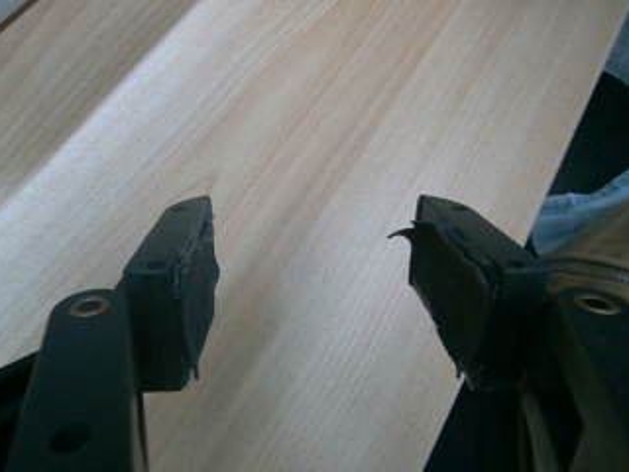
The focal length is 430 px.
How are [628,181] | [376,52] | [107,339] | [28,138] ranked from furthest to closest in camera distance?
[628,181] → [376,52] → [28,138] → [107,339]

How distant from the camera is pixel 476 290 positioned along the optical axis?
80 mm

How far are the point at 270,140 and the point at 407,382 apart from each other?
4.24 inches

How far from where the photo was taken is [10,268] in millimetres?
132

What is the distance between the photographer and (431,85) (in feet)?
0.656

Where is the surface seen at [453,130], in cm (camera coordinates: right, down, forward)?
(6.2, -4.8, 19.7)

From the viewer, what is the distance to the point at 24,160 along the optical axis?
141 mm

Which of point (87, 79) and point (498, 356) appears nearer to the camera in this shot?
point (498, 356)

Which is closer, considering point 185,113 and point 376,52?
point 185,113

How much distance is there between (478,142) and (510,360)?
0.142 meters

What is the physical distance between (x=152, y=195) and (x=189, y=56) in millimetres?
61

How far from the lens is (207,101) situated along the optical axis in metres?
0.166

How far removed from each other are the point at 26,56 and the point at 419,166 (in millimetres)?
161

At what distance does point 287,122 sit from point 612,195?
261 millimetres

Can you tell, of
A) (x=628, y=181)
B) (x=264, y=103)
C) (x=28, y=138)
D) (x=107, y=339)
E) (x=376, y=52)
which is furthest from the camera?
(x=628, y=181)

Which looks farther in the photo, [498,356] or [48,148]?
[48,148]

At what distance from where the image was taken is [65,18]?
0.157 m

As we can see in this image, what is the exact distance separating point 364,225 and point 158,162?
0.084m

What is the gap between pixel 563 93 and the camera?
223mm

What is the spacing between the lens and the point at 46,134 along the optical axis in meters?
0.145

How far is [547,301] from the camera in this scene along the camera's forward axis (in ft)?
0.249

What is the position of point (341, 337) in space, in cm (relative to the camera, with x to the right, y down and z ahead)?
(1.0, 3.8, 16.0)

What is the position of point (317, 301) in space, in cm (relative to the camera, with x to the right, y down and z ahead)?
(0.1, 2.5, 16.1)
